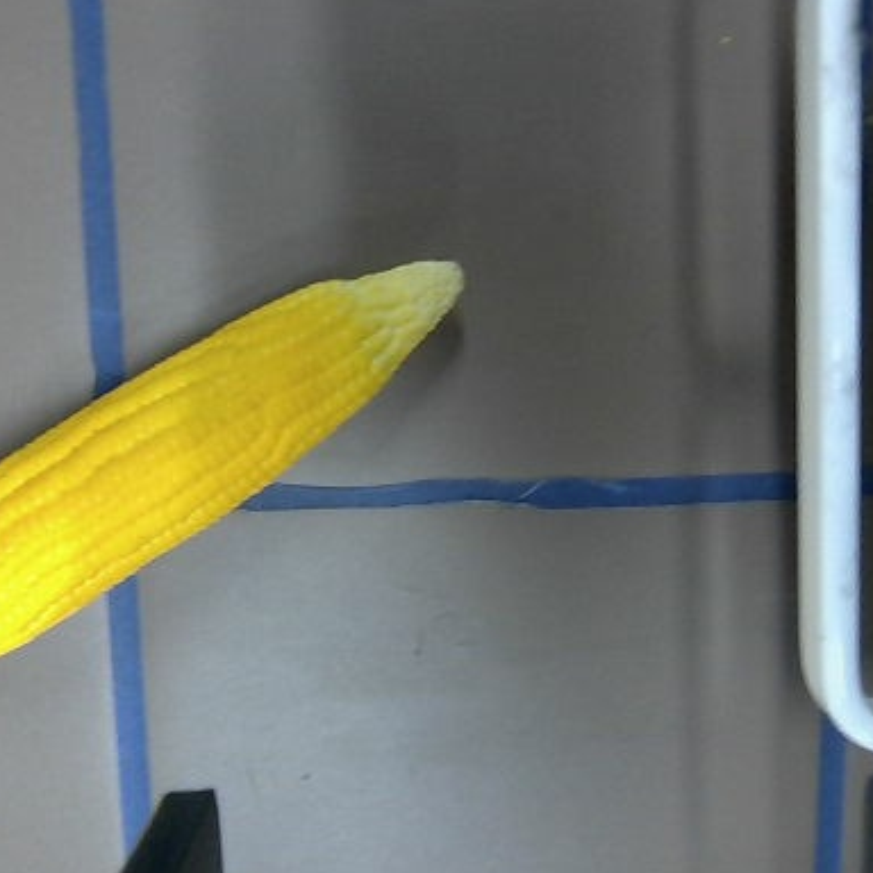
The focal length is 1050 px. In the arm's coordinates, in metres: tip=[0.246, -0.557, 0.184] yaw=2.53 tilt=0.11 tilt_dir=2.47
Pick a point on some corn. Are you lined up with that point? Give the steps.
Corn: at (14, 551)
Where the gripper would land: (431, 535)
Gap right in the picture: about -0.117 m
Gap up in the picture: about 0.013 m
Picture right, in the arm's axes = (cos(yaw), sin(yaw)) = (cos(2.53), sin(2.53)) = (-0.819, 0.574)
Picture up, in the arm's axes = (-sin(yaw), cos(yaw)) = (-0.574, -0.819)
Move = gap right * picture right + gap up * picture up = -0.117 * (-0.819, 0.574) + 0.013 * (-0.574, -0.819) = (0.088, -0.078) m
Target = tip + move = (0.246, -0.557) + (0.088, -0.078) = (0.334, -0.635) m
Distance to move = sqrt(0.088^2 + (-0.078)^2) = 0.118 m
Lined up (within 0.02 m)? 0.118 >= 0.02, so no
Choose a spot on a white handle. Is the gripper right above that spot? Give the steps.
White handle: at (826, 601)
Where the gripper would land: (431, 535)
Gap right in the picture: about 0.070 m
Gap up in the picture: about 0.013 m (measured parallel to the ground, though from here the point appears below the landing spot)
Picture right, in the arm's axes = (cos(yaw), sin(yaw)) = (cos(2.53), sin(2.53)) = (-0.819, 0.574)
Picture up, in the arm's axes = (-sin(yaw), cos(yaw)) = (-0.574, -0.819)
Move = gap right * picture right + gap up * picture up = 0.070 * (-0.819, 0.574) + 0.013 * (-0.574, -0.819) = (-0.065, 0.030) m
Target = tip + move = (0.246, -0.557) + (-0.065, 0.030) = (0.181, -0.527) m
Distance to move = sqrt((-0.065)^2 + 0.030^2) = 0.072 m
Lined up (within 0.02 m)? 0.072 >= 0.02, so no
